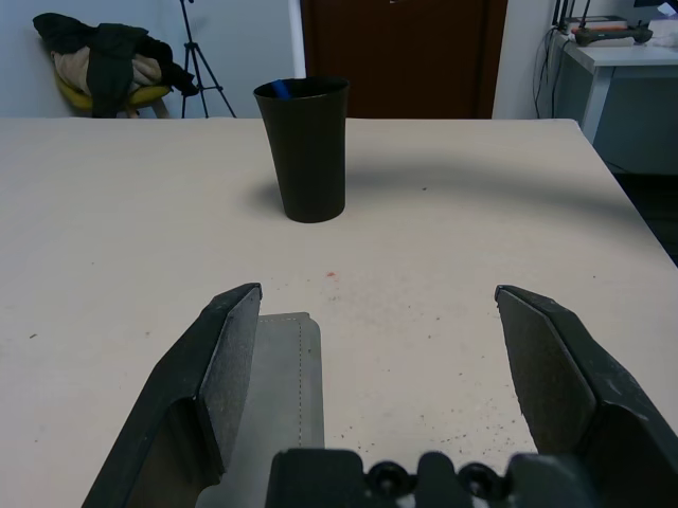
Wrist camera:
Prompt: Can you tell how far the case @ (274, 386) is from the camera?
Response: Its depth is about 20.2 cm.

Prompt: Can you tell how far the point at (185, 139) is from the camera?
Response: Its depth is about 63.5 cm.

Prompt: Can you tell how far the point at (336, 41) is from the camera?
Response: Its depth is about 196.5 cm.

Prompt: Can you tell how far the point at (407, 106) is from the camera?
Response: Its depth is about 207.7 cm.

